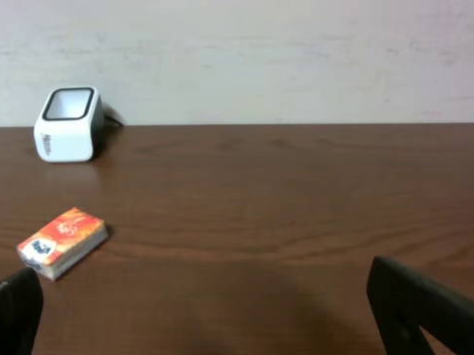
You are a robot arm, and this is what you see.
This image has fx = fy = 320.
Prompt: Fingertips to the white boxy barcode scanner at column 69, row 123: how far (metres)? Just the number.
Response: 0.441

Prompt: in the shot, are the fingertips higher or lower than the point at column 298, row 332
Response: higher

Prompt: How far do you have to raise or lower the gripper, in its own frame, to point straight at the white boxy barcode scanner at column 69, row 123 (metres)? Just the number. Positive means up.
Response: -0.055

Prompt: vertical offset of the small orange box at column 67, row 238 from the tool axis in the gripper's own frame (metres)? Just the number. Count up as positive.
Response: -0.113

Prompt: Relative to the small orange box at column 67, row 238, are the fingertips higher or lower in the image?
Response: lower

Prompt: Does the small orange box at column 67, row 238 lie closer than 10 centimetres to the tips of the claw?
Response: no

